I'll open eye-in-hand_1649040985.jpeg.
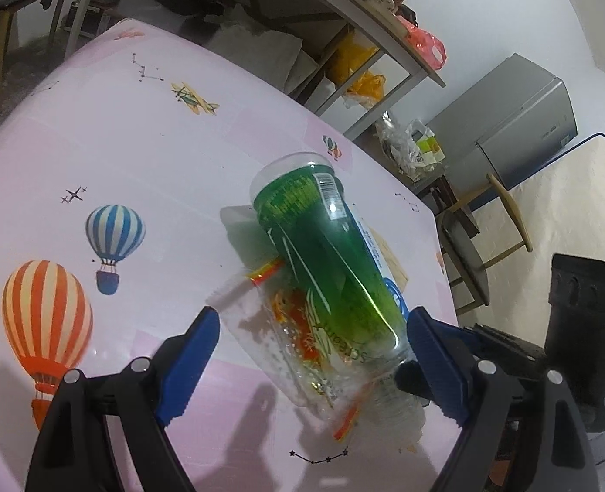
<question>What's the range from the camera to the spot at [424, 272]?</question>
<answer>It's roughly 15.9 inches from the lens.</answer>
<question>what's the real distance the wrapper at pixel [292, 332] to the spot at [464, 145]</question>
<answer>roughly 74.9 inches</answer>
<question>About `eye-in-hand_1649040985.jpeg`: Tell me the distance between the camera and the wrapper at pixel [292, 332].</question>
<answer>7.0 inches.</answer>
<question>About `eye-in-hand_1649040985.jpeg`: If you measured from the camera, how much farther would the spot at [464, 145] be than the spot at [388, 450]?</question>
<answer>I'd say 52.6 inches.</answer>
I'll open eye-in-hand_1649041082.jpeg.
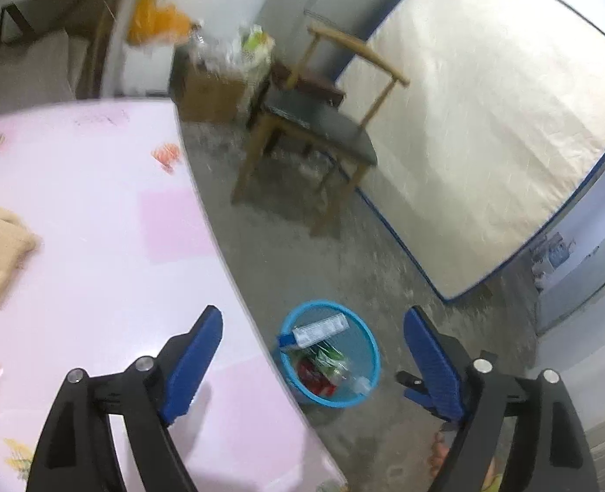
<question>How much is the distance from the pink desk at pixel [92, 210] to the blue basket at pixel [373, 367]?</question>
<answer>24.2 inches</answer>
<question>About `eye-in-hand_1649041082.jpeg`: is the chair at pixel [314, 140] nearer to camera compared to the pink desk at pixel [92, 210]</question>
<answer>No</answer>
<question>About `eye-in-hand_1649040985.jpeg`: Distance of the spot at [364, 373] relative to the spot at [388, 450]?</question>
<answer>Around 4.5 inches.</answer>
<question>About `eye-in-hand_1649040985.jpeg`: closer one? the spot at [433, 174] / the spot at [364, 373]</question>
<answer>I'd say the spot at [364, 373].</answer>
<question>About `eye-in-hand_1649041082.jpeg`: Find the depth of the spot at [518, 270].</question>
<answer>About 98.9 inches from the camera.</answer>
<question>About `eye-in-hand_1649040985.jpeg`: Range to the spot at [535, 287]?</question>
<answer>Looks like 44.0 inches.</answer>
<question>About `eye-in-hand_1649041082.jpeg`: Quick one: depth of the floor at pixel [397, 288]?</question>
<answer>It's 44.8 inches away.</answer>
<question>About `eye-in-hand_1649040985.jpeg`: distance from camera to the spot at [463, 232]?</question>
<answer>I'd say 44.4 inches.</answer>
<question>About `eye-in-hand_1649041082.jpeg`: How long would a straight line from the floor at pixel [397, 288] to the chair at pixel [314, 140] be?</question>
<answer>29.2 inches or so.</answer>
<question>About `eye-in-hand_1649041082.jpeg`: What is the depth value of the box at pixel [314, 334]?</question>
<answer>I'd estimate 20.3 inches.</answer>
